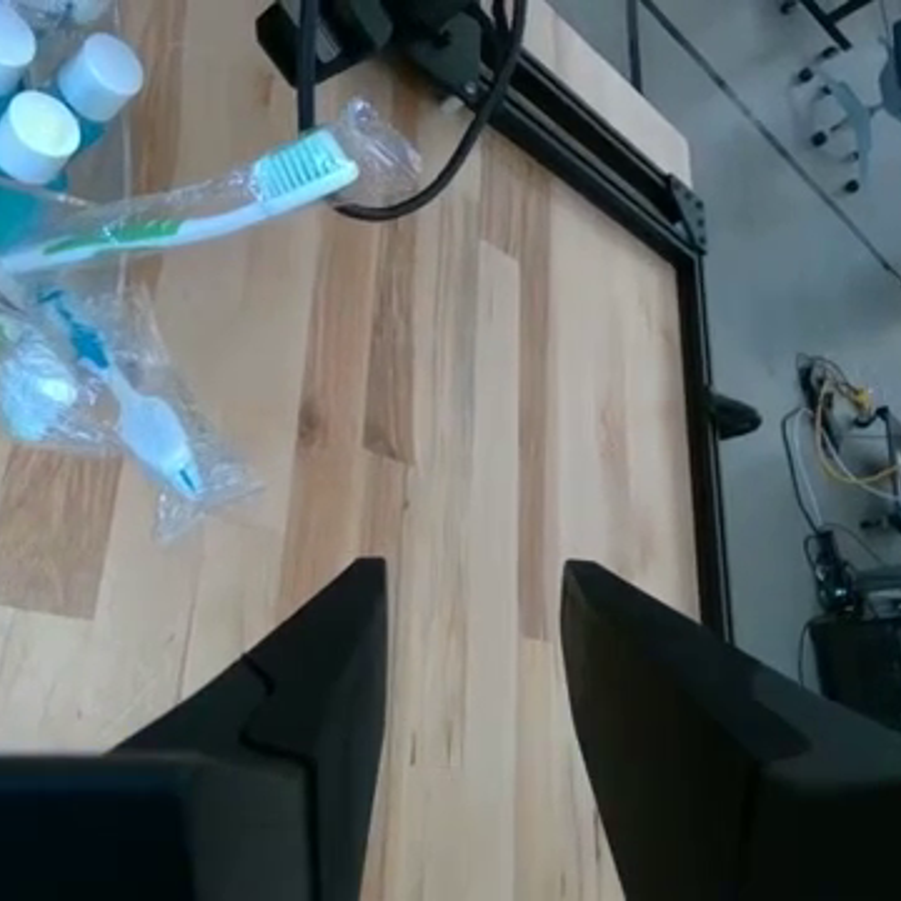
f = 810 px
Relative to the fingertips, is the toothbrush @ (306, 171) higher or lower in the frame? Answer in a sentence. The toothbrush @ (306, 171) is higher in the frame.
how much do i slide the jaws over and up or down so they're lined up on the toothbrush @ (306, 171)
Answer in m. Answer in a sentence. To point right at the toothbrush @ (306, 171), I need to shift 0.035 metres to the left and 0.050 metres up.
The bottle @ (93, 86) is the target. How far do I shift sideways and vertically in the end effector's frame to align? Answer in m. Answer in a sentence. Aligning the claw with the bottle @ (93, 86) in the tool frame takes 0.115 metres to the left and 0.076 metres up.
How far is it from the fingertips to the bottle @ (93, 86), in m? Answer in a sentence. Measured at the fingertips, my distance to the bottle @ (93, 86) is 0.247 metres.
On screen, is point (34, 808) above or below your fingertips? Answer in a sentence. In the camera image, point (34, 808) is below the fingertips.
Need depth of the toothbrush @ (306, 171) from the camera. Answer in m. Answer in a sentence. The distance between the camera and the toothbrush @ (306, 171) comes out to 0.213 metres.
